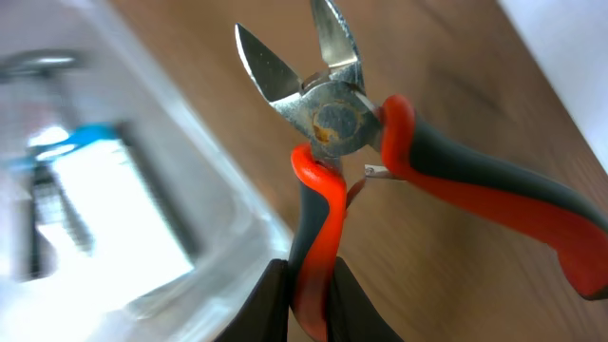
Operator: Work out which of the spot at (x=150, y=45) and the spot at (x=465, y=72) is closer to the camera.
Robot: The spot at (x=150, y=45)
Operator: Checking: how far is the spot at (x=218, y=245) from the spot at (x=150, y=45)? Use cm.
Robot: 19.7 cm
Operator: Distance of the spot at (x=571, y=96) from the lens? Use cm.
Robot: 34.0 cm
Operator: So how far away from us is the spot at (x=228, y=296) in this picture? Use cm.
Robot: 30.4 cm
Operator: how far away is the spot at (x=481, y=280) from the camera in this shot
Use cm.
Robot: 34.8 cm
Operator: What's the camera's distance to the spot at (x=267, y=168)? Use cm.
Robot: 30.3 cm
